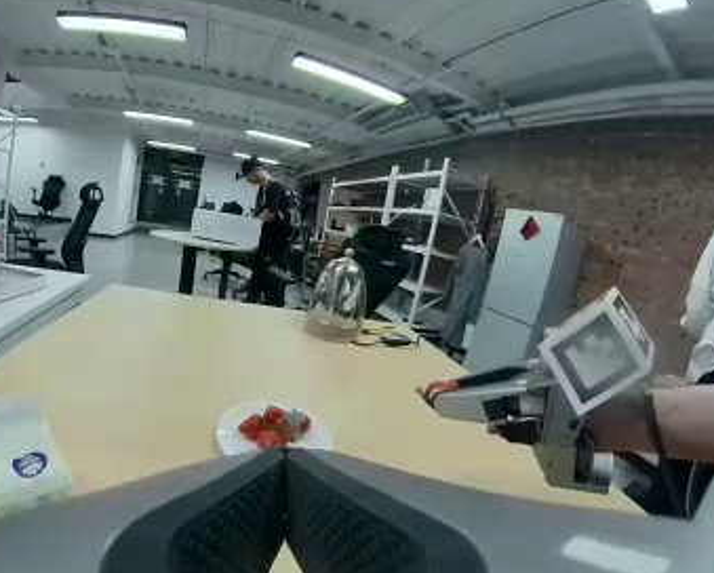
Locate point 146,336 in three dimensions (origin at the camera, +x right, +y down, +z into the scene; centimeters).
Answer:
(-42.0, 10.0, 54.1)

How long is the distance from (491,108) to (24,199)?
7.293 metres

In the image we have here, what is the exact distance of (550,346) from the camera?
24.1 cm

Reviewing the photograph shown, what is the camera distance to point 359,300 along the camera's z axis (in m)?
0.818

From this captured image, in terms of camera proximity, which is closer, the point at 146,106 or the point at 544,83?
the point at 544,83

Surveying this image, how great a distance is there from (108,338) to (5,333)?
21.1cm

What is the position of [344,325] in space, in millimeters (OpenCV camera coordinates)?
(-31, 100, 813)

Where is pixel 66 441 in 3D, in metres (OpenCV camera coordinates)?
(-0.313, 0.176, 0.235)

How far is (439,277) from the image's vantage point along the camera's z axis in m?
3.957

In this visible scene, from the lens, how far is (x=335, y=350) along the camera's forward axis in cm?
75.5

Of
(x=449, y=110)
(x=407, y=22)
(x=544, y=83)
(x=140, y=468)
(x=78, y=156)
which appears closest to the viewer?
(x=140, y=468)

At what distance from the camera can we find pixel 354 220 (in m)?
5.059

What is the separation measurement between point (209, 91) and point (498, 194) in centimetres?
408.9

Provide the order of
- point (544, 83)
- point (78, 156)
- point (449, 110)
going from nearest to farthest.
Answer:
point (544, 83) < point (449, 110) < point (78, 156)

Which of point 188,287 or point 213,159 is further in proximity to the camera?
point 213,159

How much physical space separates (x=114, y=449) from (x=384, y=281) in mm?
1429

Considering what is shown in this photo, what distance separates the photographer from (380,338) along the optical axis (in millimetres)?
918

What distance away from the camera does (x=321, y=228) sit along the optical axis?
17.327ft

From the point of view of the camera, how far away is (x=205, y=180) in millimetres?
4814

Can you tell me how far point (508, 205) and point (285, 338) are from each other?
3182 millimetres

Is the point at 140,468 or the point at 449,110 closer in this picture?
the point at 140,468

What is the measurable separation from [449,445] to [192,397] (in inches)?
15.95

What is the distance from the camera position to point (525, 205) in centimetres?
306.0
